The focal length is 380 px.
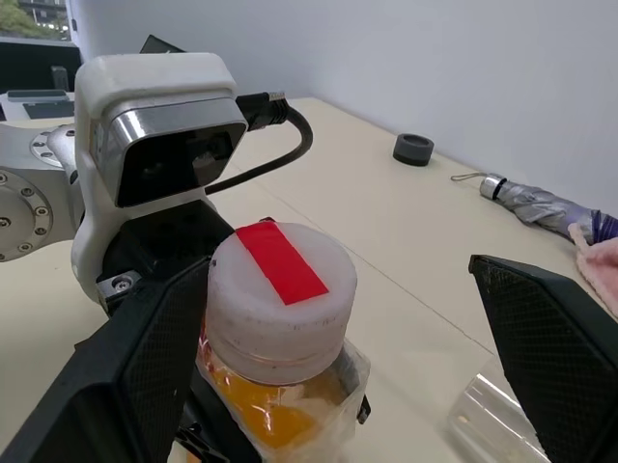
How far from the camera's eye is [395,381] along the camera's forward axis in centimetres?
27.6

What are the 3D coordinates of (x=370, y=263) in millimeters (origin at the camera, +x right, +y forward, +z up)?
(66, 394, -31)

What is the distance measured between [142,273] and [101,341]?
83mm

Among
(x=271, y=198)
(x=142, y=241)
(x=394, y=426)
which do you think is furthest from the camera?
(x=271, y=198)

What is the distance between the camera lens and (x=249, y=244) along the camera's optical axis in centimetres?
11.2

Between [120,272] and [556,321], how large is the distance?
0.139 meters

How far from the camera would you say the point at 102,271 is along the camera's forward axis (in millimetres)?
161

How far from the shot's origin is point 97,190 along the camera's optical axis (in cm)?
14.0

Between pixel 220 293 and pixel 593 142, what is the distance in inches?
25.64

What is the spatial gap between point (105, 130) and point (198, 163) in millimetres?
33

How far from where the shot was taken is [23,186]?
181 millimetres

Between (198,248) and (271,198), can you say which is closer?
(198,248)

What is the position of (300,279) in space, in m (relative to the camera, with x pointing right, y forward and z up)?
(-0.001, 0.103, -0.012)

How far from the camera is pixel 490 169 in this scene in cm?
66.7

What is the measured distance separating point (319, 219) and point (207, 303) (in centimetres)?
35.3

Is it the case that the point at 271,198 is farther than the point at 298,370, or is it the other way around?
the point at 271,198

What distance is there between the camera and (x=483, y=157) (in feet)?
2.204

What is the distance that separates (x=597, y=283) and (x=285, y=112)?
425mm

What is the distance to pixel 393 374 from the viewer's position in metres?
0.281

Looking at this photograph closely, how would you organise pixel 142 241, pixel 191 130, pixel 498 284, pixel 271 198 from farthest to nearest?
pixel 271 198, pixel 142 241, pixel 191 130, pixel 498 284

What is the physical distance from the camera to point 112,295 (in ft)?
0.423

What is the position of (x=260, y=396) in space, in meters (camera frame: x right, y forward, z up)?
(-0.013, 0.109, -0.047)

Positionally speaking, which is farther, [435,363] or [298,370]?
[435,363]
